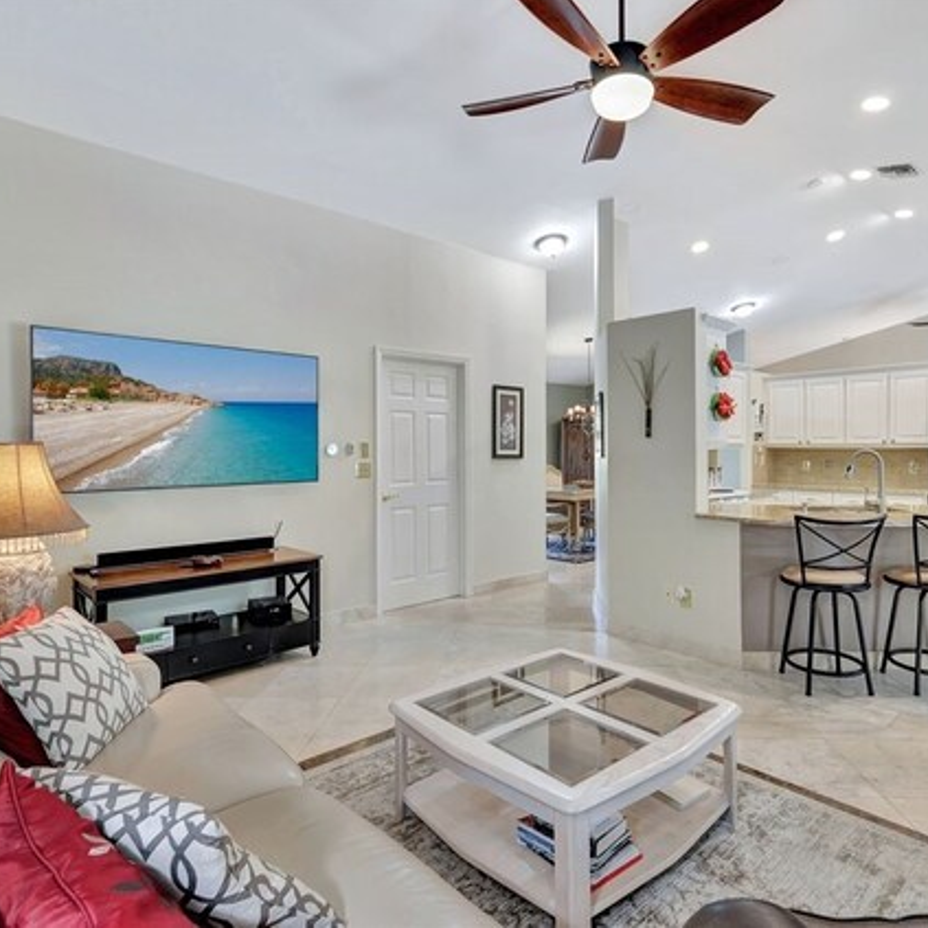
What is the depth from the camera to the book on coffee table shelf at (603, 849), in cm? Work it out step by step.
Edges: (519, 844), (637, 847)
Real span across the view ≈ 32.4 cm
Span in the image = √((637 − 519)² + (847 − 844)²) = 118 px
Focal length ≈ 630 px
Depth = focal length × real span ÷ span in the image = 630 × 32.4 ÷ 118 = 173.0 cm
